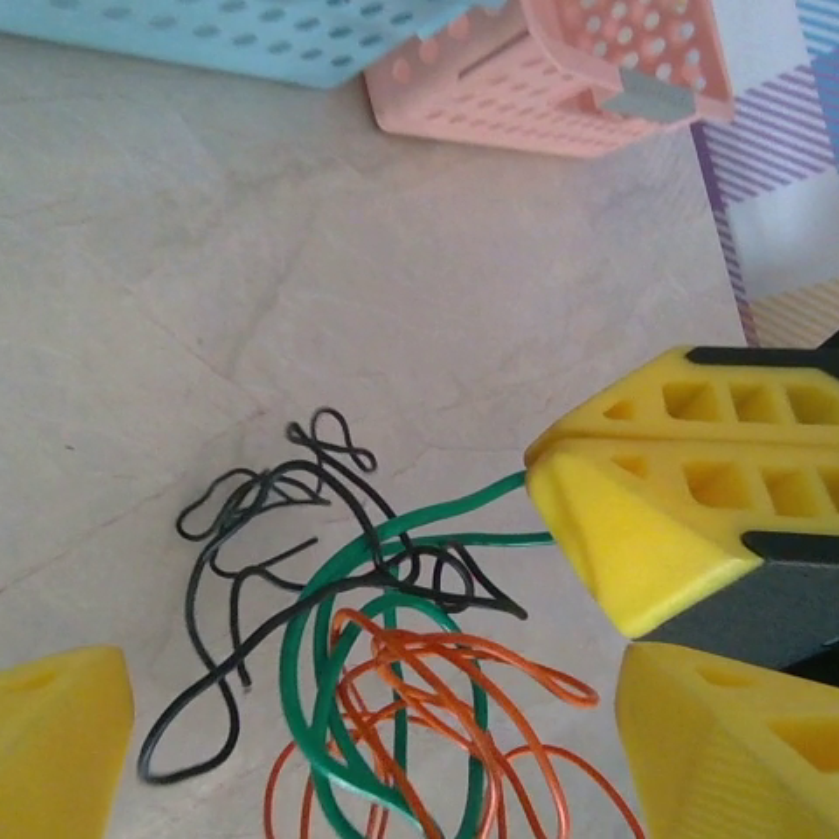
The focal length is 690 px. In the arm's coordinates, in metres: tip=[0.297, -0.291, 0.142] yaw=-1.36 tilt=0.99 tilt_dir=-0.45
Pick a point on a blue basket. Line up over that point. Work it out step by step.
Blue basket: pixel (301, 42)
Going straight down, the gripper lands at: (55, 647)
Error right in the image ≈ 0.046 m
Error up in the image ≈ 0.195 m
Image right, in the arm's axes = (cos(yaw), sin(yaw)) = (cos(-1.36), sin(-1.36)) = (0.209, -0.978)
Image up, in the arm's axes = (-sin(yaw), cos(yaw)) = (0.978, 0.209)
Move = error right × image right + error up × image up = 0.046 × (0.209, -0.978) + 0.195 × (0.978, 0.209) = (0.200, -0.004) m
Goal = tip + move = (0.297, -0.291) + (0.200, -0.004) = (0.497, -0.295) m
Length of the move = √(0.200² + (-0.004)²) = 0.200 m
Lined up already (within 0.02 m)? 0.200 ≥ 0.02, so no
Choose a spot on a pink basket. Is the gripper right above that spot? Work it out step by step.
Pink basket: pixel (542, 48)
Going straight down, the gripper lands at: (55, 647)
Error right in the image ≈ 0.104 m
Error up in the image ≈ 0.190 m
Image right, in the arm's axes = (cos(yaw), sin(yaw)) = (cos(-1.36), sin(-1.36)) = (0.209, -0.978)
Image up, in the arm's axes = (-sin(yaw), cos(yaw)) = (0.978, 0.209)
Move = error right × image right + error up × image up = 0.104 × (0.209, -0.978) + 0.190 × (0.978, 0.209) = (0.208, -0.062) m
Goal = tip + move = (0.297, -0.291) + (0.208, -0.062) = (0.505, -0.353) m
Length of the move = √(0.208² + (-0.062)²) = 0.217 m
Lined up (within 0.02 m)? 0.217 ≥ 0.02, so no
